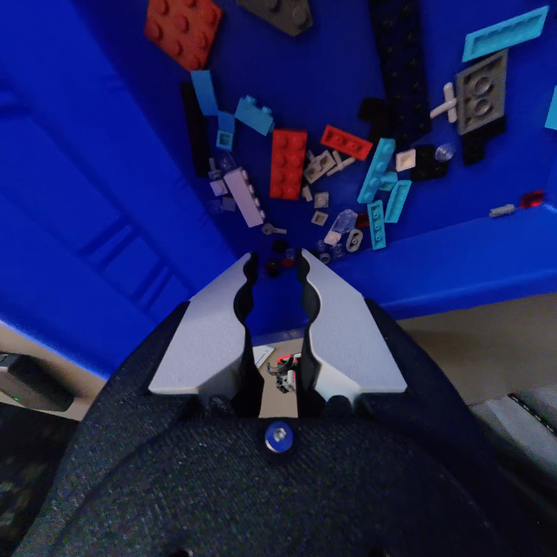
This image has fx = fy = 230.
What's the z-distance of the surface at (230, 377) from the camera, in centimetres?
6.9 cm
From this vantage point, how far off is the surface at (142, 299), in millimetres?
97 mm
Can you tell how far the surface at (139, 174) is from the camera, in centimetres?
10.6 cm
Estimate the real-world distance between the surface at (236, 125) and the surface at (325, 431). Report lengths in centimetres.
13.0 cm
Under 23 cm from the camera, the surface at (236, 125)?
yep
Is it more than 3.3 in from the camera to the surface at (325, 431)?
nope
